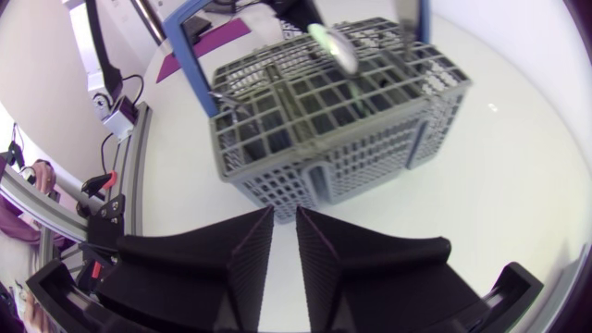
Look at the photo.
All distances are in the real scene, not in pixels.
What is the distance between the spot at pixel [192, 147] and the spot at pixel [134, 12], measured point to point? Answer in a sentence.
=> distance from the spot at pixel [192, 147] to the spot at pixel [134, 12] is roughly 2718 millimeters
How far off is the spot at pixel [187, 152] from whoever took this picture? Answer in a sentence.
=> The spot at pixel [187, 152] lies at roughly 328 millimeters from the camera.
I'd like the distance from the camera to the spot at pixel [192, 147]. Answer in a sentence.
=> Measured from the camera, the spot at pixel [192, 147] is 331 millimeters away.
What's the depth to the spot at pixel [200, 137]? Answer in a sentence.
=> As far as I can tell, the spot at pixel [200, 137] is 339 millimeters from the camera.
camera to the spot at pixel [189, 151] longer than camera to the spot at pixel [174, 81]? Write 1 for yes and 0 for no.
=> 0
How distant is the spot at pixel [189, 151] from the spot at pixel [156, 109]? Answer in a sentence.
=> Measured point to point, the spot at pixel [156, 109] and the spot at pixel [189, 151] are 236 millimeters apart.
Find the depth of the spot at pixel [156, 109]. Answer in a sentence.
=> The camera is separated from the spot at pixel [156, 109] by 453 millimeters.
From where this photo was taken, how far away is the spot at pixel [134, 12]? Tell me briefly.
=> The depth of the spot at pixel [134, 12] is 1574 millimeters.
